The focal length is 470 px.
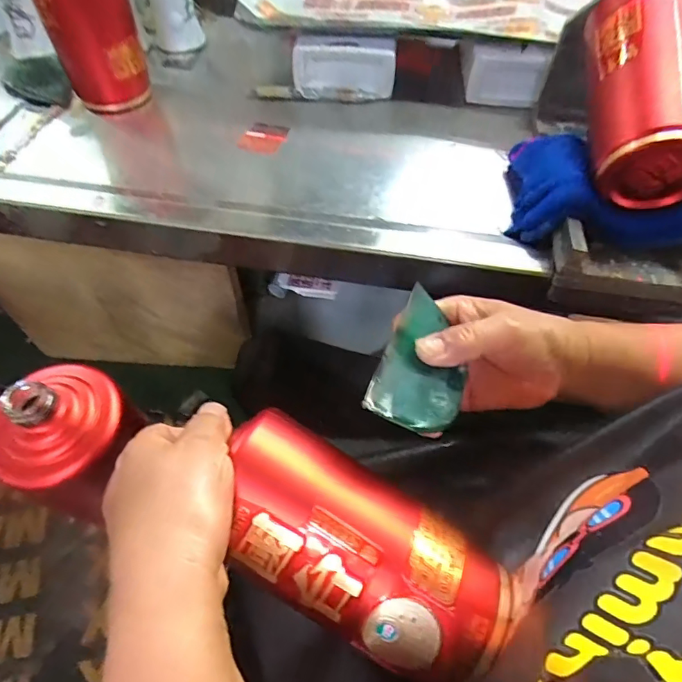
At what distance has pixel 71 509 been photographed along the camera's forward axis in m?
0.409

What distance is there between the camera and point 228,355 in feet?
3.432

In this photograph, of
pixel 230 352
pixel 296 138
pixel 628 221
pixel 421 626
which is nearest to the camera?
pixel 421 626

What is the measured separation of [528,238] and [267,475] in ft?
0.882

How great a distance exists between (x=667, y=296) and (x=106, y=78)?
0.532 metres

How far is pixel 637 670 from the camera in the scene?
0.407 feet

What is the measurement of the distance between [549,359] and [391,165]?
25.7 cm

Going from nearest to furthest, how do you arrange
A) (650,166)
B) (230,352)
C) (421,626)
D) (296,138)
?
(421,626), (650,166), (296,138), (230,352)

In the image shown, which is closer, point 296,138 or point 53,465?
point 53,465

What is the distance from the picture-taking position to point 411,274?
0.382 metres

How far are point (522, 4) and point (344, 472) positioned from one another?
0.558 meters

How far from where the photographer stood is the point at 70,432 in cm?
28.9

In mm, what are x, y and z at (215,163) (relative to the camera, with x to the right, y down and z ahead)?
(-119, -169, 447)

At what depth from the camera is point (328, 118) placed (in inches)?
19.09

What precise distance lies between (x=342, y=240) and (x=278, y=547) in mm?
230

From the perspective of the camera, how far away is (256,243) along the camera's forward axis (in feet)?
1.240

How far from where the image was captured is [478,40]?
18.25 inches

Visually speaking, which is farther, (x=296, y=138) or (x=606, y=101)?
(x=296, y=138)

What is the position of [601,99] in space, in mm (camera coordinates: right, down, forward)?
(202, -188, 364)

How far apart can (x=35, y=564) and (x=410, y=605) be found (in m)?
0.340

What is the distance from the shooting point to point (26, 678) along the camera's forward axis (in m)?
0.355

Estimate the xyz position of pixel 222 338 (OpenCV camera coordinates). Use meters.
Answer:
(-0.253, -0.005, 1.000)

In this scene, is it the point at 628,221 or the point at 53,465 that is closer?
the point at 53,465
